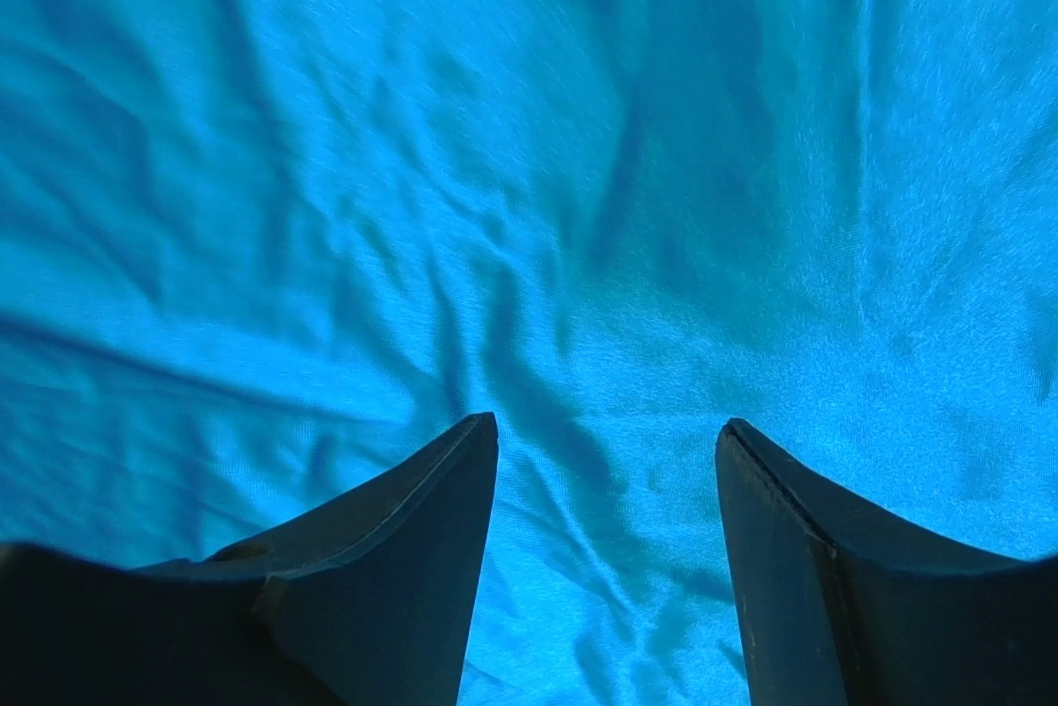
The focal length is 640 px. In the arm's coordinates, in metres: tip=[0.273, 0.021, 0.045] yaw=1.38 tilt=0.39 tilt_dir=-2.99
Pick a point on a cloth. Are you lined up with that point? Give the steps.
Cloth: at (855, 222)
Where the gripper would land: (621, 358)
Offset right in the image ≈ 0.055 m
Offset up in the image ≈ 0.041 m
Image right, in the arm's axes = (cos(yaw), sin(yaw)) = (cos(1.38), sin(1.38)) = (0.190, 0.982)
Image up, in the arm's axes = (-sin(yaw), cos(yaw)) = (-0.982, 0.190)
Move = offset right * image right + offset up * image up = 0.055 * (0.190, 0.982) + 0.041 * (-0.982, 0.190) = (-0.030, 0.062) m
Goal = tip + move = (0.273, 0.021) + (-0.030, 0.062) = (0.243, 0.083) m
Distance to move = sqrt((-0.030)^2 + 0.062^2) = 0.069 m
Lined up (within 0.02 m)? 0.069 >= 0.02, so no
